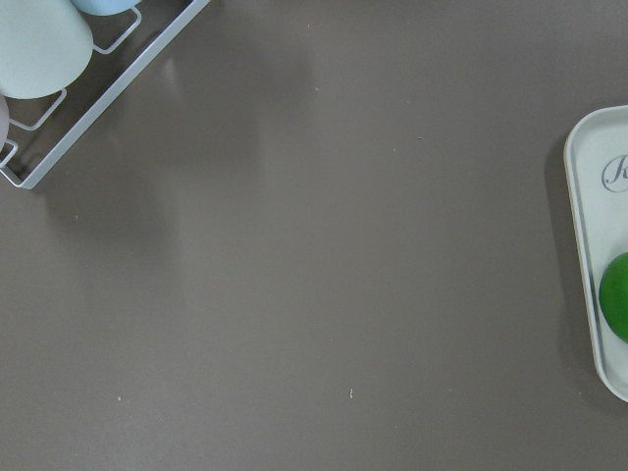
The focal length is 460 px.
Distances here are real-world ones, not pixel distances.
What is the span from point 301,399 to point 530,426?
0.175m

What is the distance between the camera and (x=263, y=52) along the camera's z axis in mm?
369

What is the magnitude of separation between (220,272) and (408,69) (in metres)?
0.220

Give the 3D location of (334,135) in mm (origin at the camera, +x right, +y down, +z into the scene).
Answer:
(16, -81, 362)

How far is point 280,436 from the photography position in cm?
35.8

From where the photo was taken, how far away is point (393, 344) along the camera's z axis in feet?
1.164

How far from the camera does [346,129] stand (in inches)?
14.25

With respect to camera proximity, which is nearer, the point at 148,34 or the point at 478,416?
the point at 478,416

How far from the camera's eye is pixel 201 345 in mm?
365

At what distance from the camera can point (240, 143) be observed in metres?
0.368

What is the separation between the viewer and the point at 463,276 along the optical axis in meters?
0.352

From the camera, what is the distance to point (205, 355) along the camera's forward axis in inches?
14.35

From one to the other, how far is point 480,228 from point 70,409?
0.359m

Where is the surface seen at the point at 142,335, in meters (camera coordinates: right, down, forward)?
(-0.139, 0.078, 0.369)

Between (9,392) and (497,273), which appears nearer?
(497,273)

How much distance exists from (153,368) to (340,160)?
22.4 centimetres

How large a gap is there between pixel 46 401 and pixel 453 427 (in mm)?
327

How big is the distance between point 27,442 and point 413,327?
12.91 inches

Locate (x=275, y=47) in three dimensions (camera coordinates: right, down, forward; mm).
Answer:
(-32, -154, 368)

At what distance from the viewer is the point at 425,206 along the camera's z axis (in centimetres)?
35.6
